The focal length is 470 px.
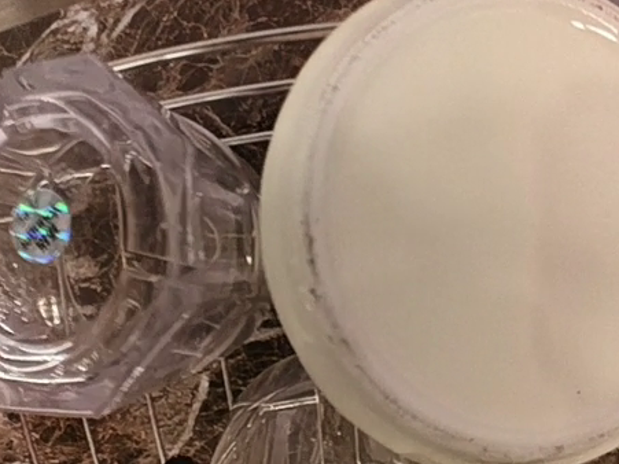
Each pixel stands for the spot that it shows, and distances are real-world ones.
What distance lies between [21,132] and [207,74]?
0.406ft

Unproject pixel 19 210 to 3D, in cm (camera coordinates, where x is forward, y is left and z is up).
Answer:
(7.6, 5.3, 0.4)

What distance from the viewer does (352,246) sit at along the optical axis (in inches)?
2.86

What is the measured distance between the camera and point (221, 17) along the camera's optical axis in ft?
0.628

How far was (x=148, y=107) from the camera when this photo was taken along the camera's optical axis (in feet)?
0.249

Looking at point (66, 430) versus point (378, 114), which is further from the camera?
point (66, 430)

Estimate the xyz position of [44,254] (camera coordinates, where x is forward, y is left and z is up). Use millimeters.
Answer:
(75, 47, -4)

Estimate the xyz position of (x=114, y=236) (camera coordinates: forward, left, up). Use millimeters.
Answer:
(75, 33, -1)

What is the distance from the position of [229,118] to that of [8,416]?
0.173 metres

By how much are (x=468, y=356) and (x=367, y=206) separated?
2.9 cm

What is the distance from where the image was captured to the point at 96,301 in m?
0.075

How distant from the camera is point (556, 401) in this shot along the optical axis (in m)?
0.070

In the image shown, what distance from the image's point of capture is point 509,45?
2.89 inches

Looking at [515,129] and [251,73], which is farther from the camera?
[251,73]

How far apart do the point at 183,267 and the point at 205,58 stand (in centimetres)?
14.2

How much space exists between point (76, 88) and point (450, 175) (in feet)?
0.221

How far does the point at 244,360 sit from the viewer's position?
18.2 centimetres

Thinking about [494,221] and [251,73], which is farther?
[251,73]

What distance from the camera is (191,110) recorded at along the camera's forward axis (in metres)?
0.189

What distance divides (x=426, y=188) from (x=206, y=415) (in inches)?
5.85

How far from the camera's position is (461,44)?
0.074 m
